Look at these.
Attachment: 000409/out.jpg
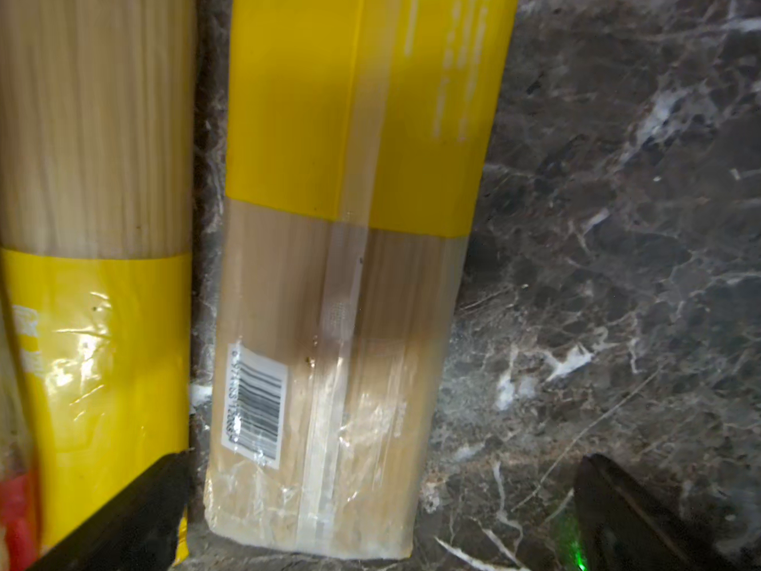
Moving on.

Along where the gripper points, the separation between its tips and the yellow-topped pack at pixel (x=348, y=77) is 0.06 m.
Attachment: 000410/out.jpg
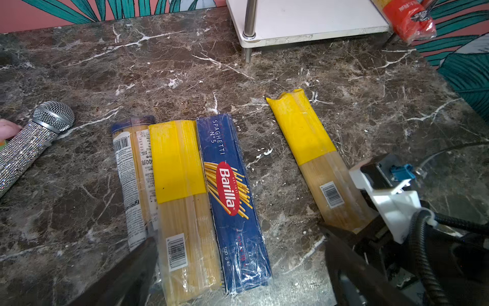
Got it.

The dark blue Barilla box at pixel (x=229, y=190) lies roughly 0.18 m from the fingertips.
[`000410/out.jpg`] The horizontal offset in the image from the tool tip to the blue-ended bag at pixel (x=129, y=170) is 0.18 m left.
